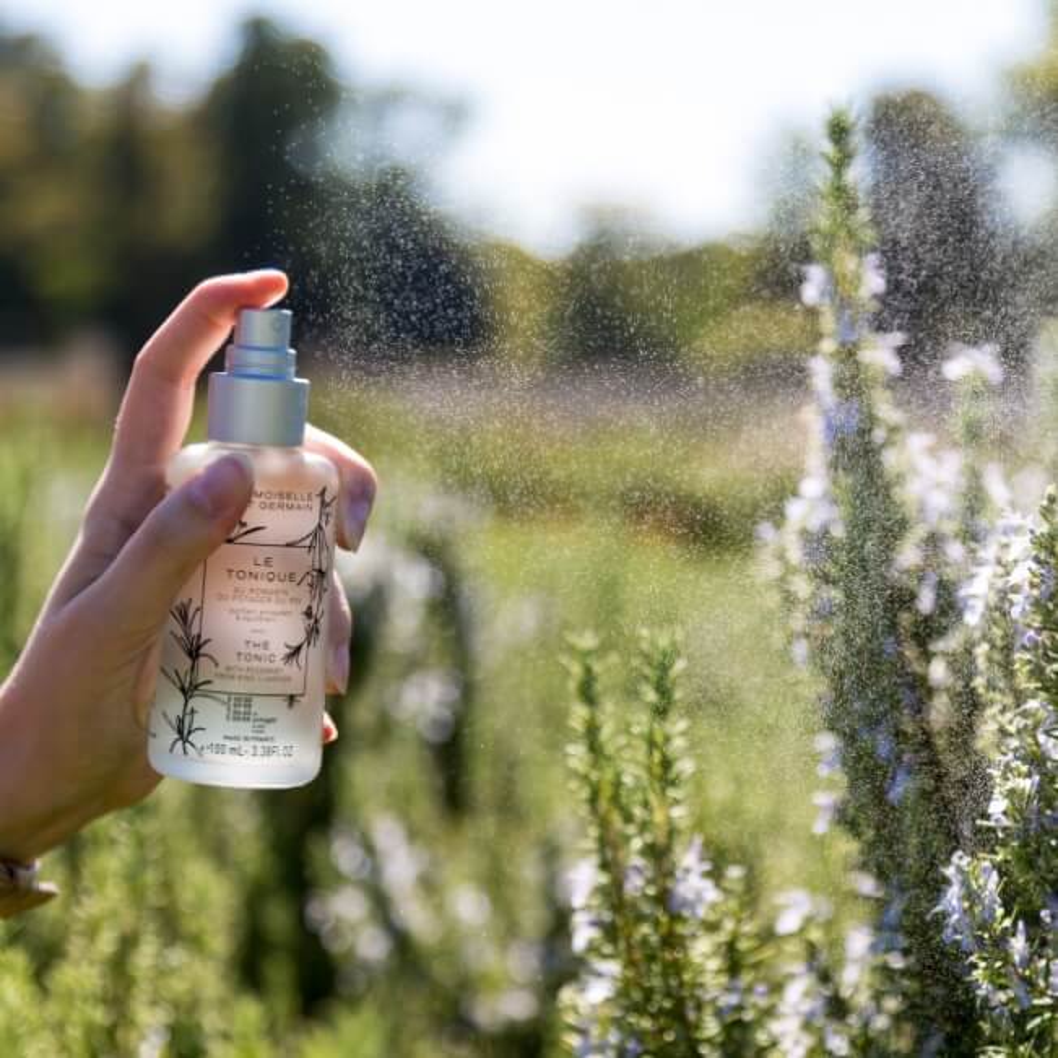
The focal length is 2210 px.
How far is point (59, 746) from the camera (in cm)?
71.8
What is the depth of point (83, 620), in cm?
66.6
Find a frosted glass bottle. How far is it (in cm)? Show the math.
Position in the image: (252, 589)
Endpoints: (236, 784), (275, 309)
Span in the image = sqrt((275 - 236)^2 + (784 - 309)^2) = 477 px
Actual span: about 13.7 cm
Distance = focal length * actual span / span in the image = 2210 * 13.7 / 477 = 63.5 cm
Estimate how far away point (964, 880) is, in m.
0.59
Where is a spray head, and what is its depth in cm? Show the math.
Position in the image: (259, 384)
Endpoints: (255, 444), (265, 309)
Span in the image = sqrt((265 - 255)^2 + (444 - 309)^2) = 135 px
Actual span: about 4.0 cm
Distance = focal length * actual span / span in the image = 2210 * 4.0 / 135 = 65.5 cm
